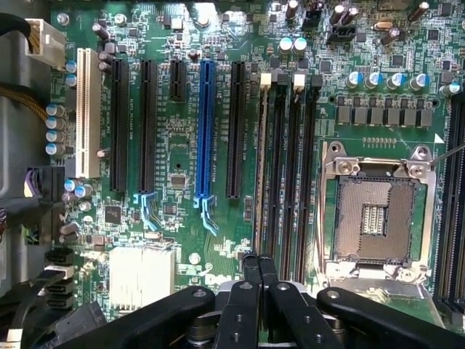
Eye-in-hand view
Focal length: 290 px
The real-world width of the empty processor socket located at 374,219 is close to 0.047m.
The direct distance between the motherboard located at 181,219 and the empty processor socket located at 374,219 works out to 0.132m.
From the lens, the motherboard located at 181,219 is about 0.203m away.
